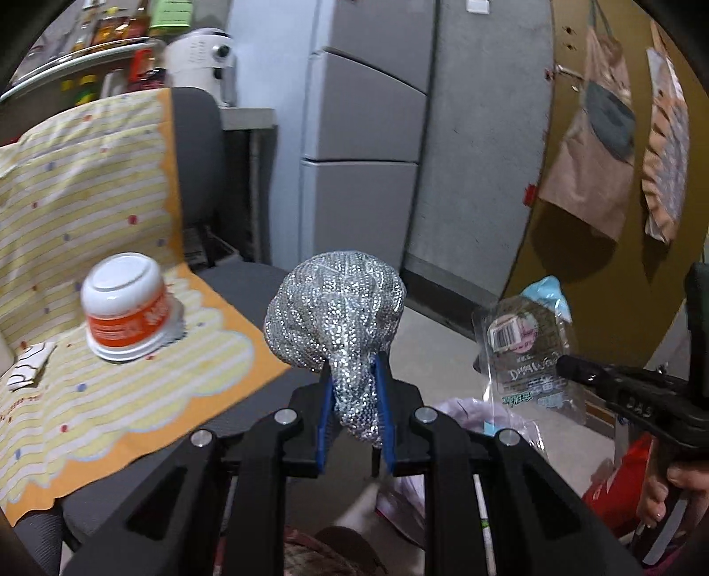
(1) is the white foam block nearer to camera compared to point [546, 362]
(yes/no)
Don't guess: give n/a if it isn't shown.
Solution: n/a
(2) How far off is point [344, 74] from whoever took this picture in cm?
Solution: 45.5
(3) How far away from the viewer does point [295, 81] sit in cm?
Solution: 47.0
